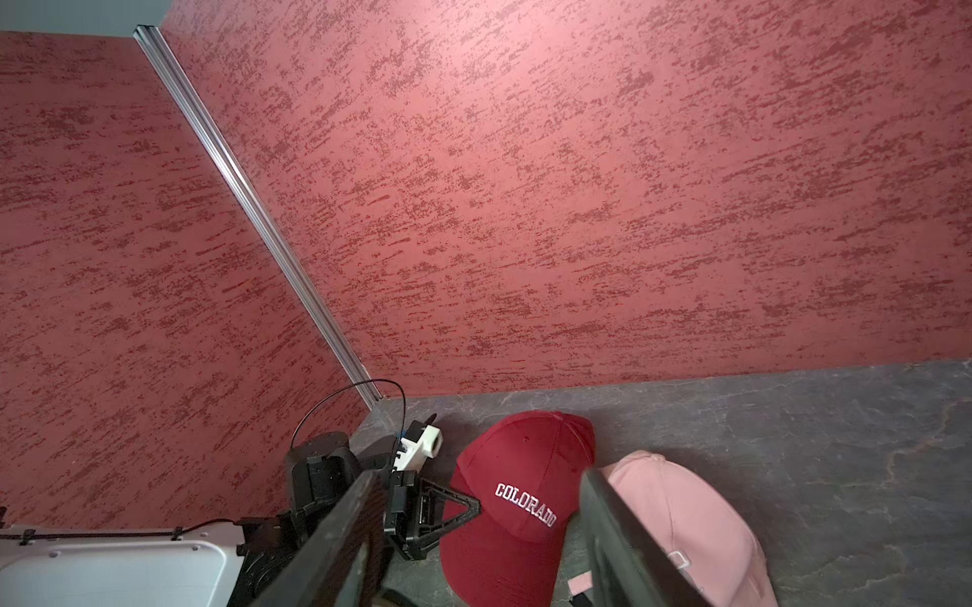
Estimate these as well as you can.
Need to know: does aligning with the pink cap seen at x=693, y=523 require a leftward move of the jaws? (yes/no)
no
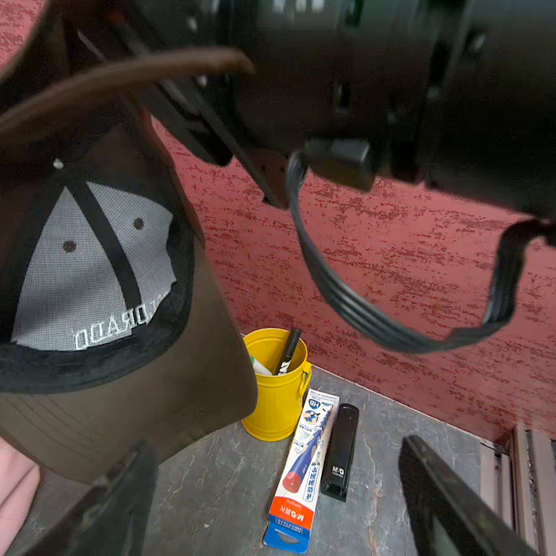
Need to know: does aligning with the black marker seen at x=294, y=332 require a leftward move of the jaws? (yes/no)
no
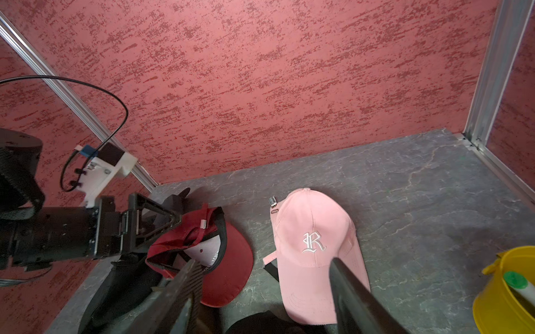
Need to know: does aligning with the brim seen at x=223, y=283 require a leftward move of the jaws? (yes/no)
yes
